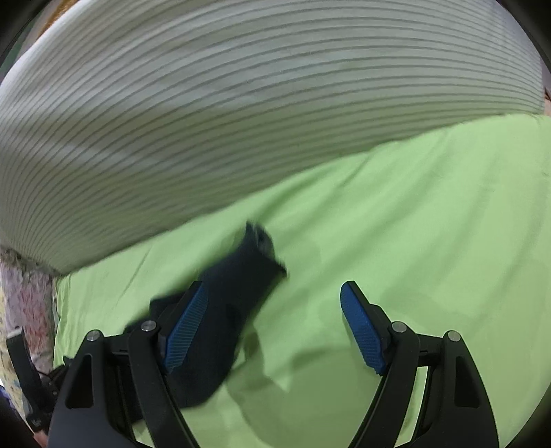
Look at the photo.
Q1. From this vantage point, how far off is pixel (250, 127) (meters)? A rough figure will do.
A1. ~0.20 m

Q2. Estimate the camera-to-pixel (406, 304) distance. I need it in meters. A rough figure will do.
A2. ~0.13 m

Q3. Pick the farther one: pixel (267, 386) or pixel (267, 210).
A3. pixel (267, 210)

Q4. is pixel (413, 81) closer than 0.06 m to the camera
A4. no

